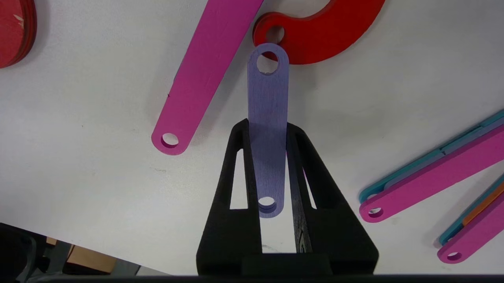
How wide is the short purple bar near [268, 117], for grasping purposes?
0.7 inches
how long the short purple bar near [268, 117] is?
3.5 inches
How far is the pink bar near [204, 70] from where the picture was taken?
4.6 inches
